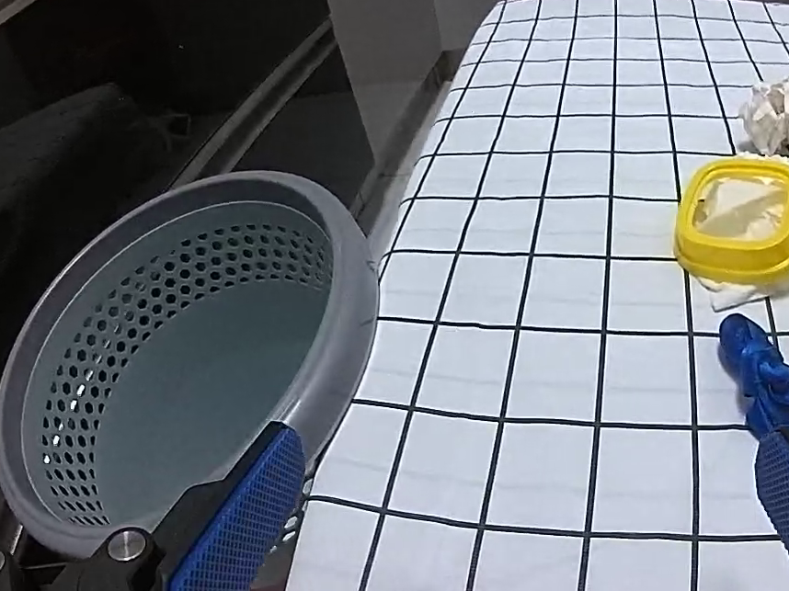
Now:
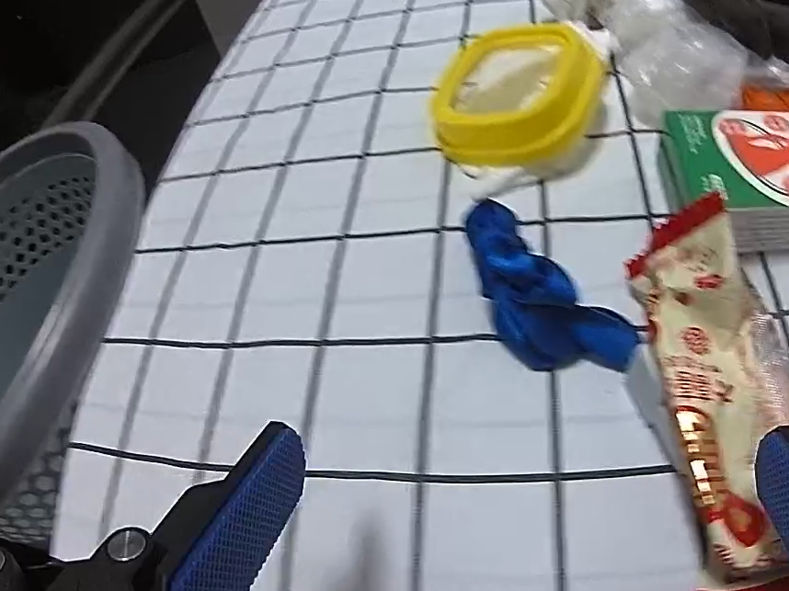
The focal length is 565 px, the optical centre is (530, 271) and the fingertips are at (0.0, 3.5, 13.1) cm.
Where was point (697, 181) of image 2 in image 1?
out of view
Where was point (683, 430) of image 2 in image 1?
out of view
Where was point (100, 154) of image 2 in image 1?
[327, 214]
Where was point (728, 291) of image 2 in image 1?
out of view
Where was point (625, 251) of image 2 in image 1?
out of view
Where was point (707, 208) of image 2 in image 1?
out of view
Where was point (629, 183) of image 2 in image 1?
out of view
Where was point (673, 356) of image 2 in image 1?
out of view
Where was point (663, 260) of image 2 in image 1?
out of view
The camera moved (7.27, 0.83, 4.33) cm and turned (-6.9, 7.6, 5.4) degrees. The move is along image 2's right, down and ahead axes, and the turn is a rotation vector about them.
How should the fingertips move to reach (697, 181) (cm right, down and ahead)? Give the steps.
Same point in image 1: out of view, so can't triangulate
Depth by eye ~ 17.7 cm
Right of the camera ~ 5.4 cm
Down from the camera ~ -2.9 cm
Offset = (right, down, depth) - fingertips = (5.4, -2.9, 17.7) - (0.0, 3.5, 13.1) = (5.4, -6.4, 4.6) cm
Would the fingertips close on that exact spot? no
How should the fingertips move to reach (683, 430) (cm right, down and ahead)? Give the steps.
Same point in image 1: out of view, so can't triangulate
Depth by eye ~ 12.8 cm
Right of the camera ~ 3.7 cm
Down from the camera ~ 3.8 cm
Offset = (right, down, depth) - fingertips = (3.7, 3.8, 12.8) - (0.0, 3.5, 13.1) = (3.7, 0.3, -0.3) cm
Would the fingertips close on that exact spot? maybe
